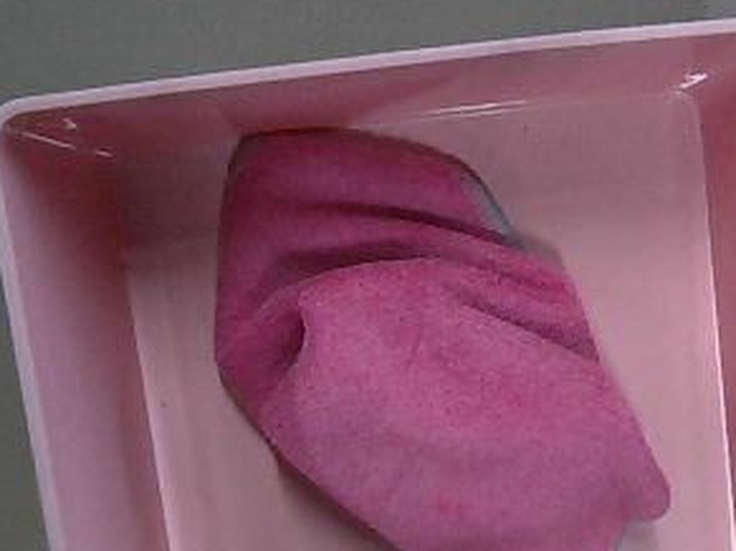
A string stretched from the surface at column 99, row 400 to the surface at column 603, row 309 would measure 7 in.
Relative to the camera, the surface at column 668, row 92 sits at a depth of 17 in.
The surface at column 99, row 400 lies at roughly 16 in from the camera.
The z-distance from the camera to the surface at column 314, row 3 is 18 in.
From the viewpoint of this photo, the surface at column 603, row 309 is 18 in away.
The surface at column 337, row 233 sits 17 in from the camera.
